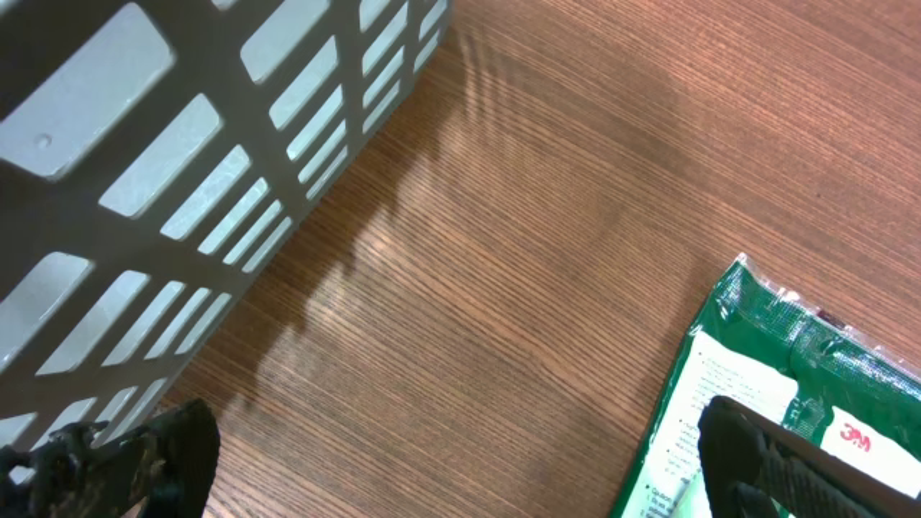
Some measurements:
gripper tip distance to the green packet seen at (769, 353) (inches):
8
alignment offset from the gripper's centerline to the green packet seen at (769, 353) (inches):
right: 6, down: 3
